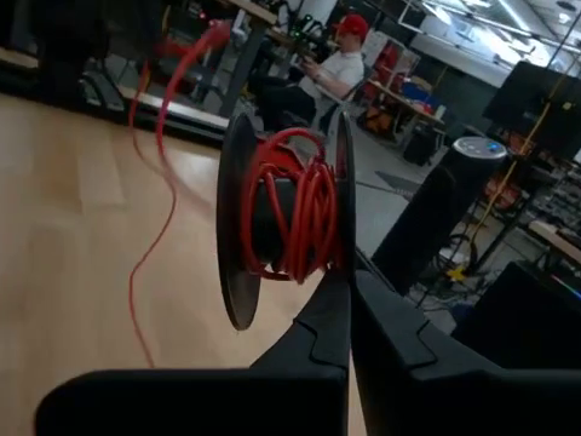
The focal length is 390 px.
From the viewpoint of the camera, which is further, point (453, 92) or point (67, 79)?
point (453, 92)

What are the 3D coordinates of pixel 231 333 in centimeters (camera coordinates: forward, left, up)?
(34.8, 5.1, -10.2)

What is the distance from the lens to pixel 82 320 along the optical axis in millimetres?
293

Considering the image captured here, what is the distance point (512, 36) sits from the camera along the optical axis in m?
4.618

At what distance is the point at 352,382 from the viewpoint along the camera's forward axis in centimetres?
36.1

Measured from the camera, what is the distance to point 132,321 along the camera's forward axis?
31.1 cm

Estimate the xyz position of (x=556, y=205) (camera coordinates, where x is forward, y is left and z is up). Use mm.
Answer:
(3844, -2718, 129)

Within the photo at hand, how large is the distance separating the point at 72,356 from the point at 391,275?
0.927 m

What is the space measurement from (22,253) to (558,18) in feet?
18.585

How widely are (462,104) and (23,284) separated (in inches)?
213.99

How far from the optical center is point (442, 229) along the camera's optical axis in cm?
100.1

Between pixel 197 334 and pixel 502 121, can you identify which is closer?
pixel 197 334

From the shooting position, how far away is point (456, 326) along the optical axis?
209.3 centimetres

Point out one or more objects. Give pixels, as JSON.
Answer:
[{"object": "black spool", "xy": [285, 218]}]

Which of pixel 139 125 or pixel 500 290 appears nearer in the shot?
pixel 139 125

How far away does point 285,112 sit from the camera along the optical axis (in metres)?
2.943

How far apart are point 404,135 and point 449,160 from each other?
4670mm

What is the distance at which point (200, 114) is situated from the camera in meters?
0.775
